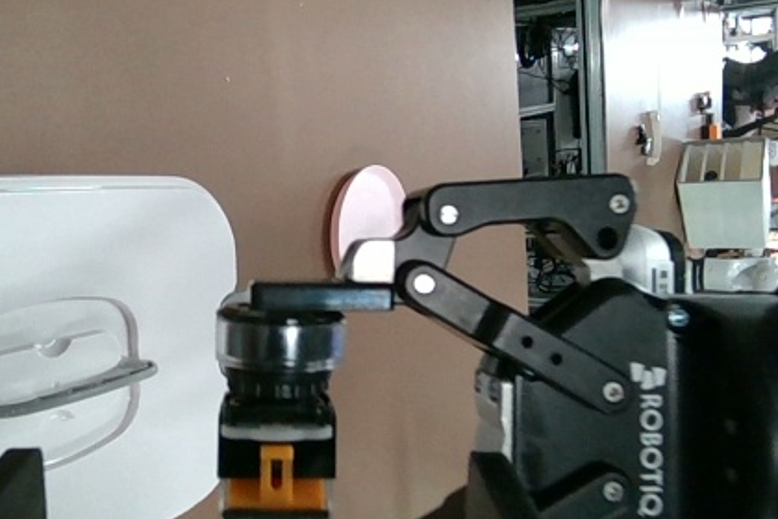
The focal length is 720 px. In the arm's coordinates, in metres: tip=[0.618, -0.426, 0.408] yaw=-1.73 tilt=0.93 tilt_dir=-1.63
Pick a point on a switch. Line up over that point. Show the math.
Switch: at (278, 438)
Going straight down, the gripper lands at: (255, 490)
Error right in the picture ≈ 0.003 m
Error up in the picture ≈ 0.013 m
Picture right, in the arm's axes = (cos(yaw), sin(yaw)) = (cos(-1.73), sin(-1.73)) = (-0.159, -0.987)
Picture up, in the arm's axes = (-sin(yaw), cos(yaw)) = (0.987, -0.159)
Move = error right * picture right + error up * picture up = 0.003 * (-0.159, -0.987) + 0.013 * (0.987, -0.159) = (0.012, -0.005) m
Goal = tip + move = (0.618, -0.426) + (0.012, -0.005) = (0.630, -0.431) m
Distance to move = sqrt(0.012^2 + (-0.005)^2) = 0.013 m
Lined up already (within 0.02 m)? 0.013 < 0.02, so yes
